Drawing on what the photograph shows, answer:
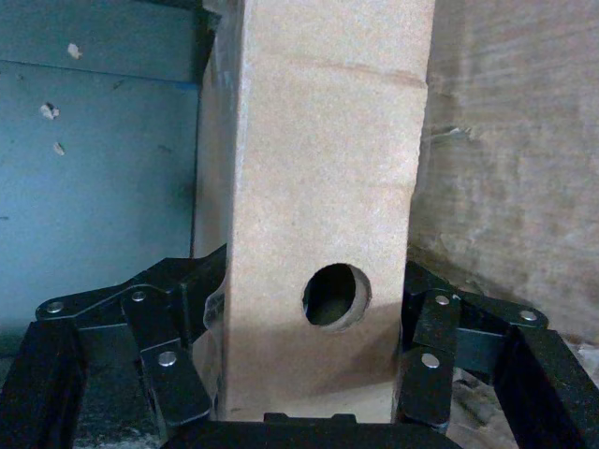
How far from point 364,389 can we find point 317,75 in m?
0.09

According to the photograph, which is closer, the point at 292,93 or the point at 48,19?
the point at 292,93

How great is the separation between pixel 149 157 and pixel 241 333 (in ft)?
0.61

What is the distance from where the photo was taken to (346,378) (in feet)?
0.38

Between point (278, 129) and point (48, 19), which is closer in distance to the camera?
point (278, 129)

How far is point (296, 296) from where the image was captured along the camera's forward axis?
0.11 metres

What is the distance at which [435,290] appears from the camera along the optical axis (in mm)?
121

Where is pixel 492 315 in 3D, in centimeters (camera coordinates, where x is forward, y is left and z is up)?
(11.1, -5.1, -2.4)

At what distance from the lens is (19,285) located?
0.806 feet

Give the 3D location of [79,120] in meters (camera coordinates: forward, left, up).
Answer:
(0.237, 0.134, 0.064)

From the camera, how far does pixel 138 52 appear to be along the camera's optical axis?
0.23m

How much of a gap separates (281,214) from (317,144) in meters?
0.02

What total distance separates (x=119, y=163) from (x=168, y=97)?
0.172 feet

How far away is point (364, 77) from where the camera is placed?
0.349 ft

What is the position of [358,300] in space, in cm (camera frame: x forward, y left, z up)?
(12.0, -1.7, -2.2)

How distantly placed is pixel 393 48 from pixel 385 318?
0.07m

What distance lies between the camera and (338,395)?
116 millimetres

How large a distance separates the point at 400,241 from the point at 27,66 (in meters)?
0.23

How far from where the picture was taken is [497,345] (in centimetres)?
11.0

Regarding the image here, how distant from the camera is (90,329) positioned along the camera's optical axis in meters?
0.10

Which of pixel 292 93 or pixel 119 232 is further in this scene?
pixel 119 232
